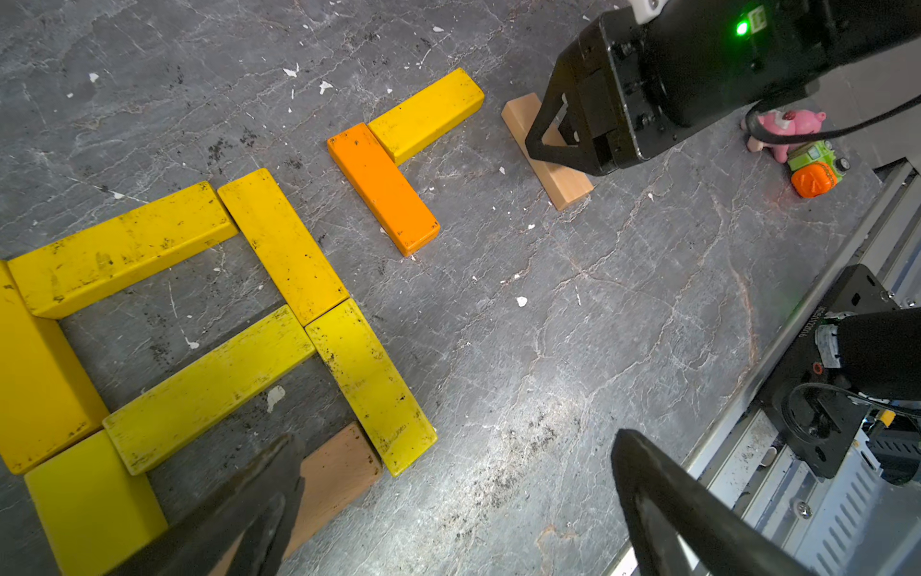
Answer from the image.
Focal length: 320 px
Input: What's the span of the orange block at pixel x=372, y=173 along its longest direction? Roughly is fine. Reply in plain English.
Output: The longest side of the orange block at pixel x=372, y=173 is approximately 9 cm.
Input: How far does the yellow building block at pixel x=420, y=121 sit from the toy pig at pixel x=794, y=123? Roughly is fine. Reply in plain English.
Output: A string stretched from the toy pig at pixel x=794, y=123 to the yellow building block at pixel x=420, y=121 would measure 37 cm.
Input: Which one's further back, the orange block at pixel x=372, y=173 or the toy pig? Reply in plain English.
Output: Comparing the orange block at pixel x=372, y=173 with the toy pig, the object at greater depth is the toy pig.
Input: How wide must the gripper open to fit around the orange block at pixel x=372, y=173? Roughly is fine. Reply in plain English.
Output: The width of the orange block at pixel x=372, y=173 is 3 cm.
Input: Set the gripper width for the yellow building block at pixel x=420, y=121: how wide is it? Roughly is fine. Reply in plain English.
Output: The estimated width of the yellow building block at pixel x=420, y=121 is 3 cm.
